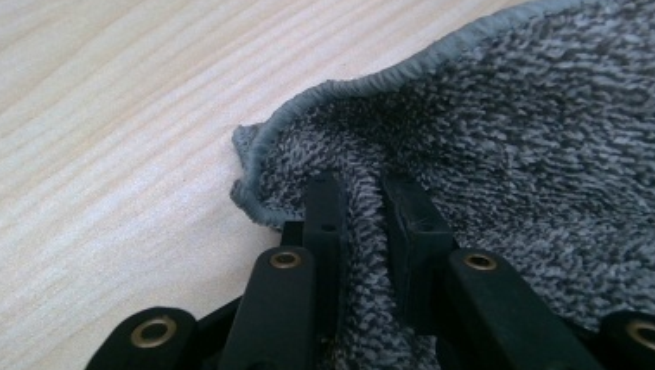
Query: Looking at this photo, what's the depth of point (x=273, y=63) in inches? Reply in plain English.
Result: The scene depth at point (x=273, y=63) is 5.4 in.
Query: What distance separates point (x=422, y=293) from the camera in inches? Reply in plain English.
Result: The camera sees point (x=422, y=293) at a depth of 3.1 in.
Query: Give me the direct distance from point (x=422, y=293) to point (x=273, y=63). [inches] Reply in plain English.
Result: Taking depth into account, point (x=422, y=293) and point (x=273, y=63) are 3.9 in apart.
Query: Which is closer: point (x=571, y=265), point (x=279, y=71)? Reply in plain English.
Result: Of point (x=571, y=265) and point (x=279, y=71), the lower depth value goes to point (x=571, y=265).
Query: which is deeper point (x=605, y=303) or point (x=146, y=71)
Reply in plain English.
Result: Comparing point (x=146, y=71) and point (x=605, y=303), the more distant object is point (x=146, y=71).
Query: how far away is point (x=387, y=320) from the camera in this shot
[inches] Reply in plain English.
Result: The distance from the camera to point (x=387, y=320) comes out to 3.2 in.
